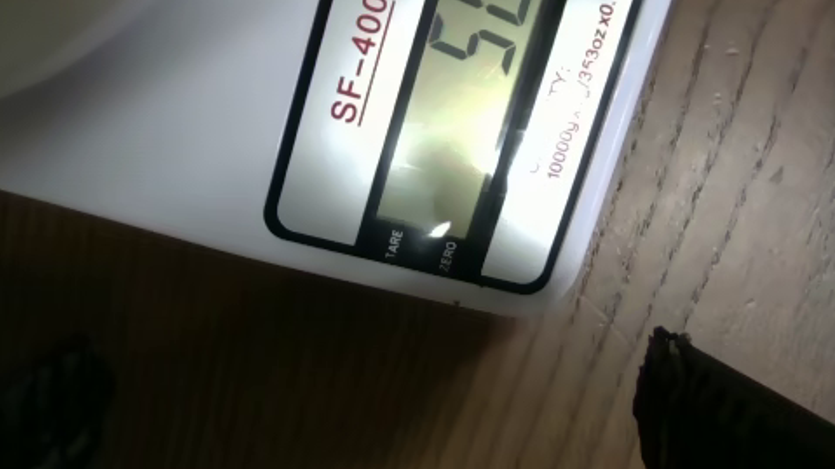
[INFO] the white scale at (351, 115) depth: 10 cm
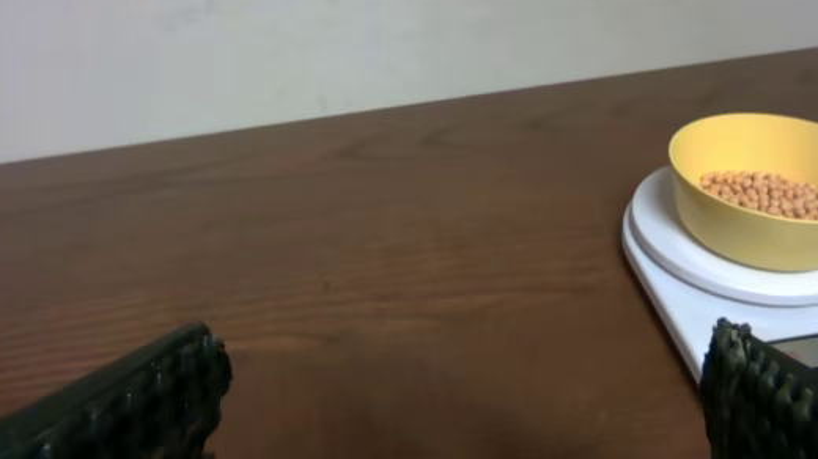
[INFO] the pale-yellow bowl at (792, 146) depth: 32 cm
